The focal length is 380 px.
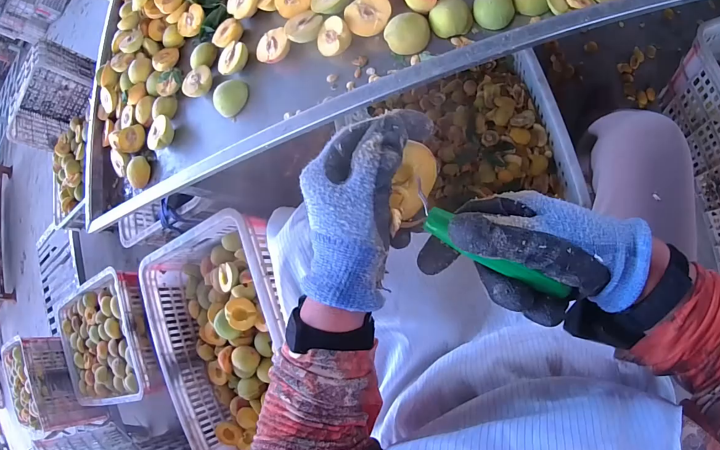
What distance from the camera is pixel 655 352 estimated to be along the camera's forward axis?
211 millimetres

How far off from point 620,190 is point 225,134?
58.2 cm

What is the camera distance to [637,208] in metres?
0.31

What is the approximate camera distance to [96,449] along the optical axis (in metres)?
0.71

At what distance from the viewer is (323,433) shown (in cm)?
25.6

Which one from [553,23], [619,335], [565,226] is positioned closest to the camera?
[565,226]

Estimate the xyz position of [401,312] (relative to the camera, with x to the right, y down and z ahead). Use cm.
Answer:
(4.8, 10.3, 43.8)

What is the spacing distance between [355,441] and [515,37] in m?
0.44

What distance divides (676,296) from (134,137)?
860mm

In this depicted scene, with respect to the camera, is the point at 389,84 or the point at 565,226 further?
the point at 389,84

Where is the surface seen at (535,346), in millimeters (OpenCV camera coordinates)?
(161, 115, 311)

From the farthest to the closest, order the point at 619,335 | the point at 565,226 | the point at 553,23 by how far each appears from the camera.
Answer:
the point at 553,23 → the point at 619,335 → the point at 565,226

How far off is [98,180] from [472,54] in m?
0.81

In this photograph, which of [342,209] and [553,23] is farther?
[553,23]

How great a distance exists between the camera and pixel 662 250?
0.638 ft

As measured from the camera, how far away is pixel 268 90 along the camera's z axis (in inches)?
22.07

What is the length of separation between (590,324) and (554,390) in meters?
0.06

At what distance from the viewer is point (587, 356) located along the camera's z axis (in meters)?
0.30

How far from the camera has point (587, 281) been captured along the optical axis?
205mm

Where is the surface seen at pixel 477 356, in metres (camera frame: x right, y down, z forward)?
(0.112, 0.128, 0.338)

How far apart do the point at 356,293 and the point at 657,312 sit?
0.21 meters

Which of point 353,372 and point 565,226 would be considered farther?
point 353,372

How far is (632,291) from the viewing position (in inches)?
7.75
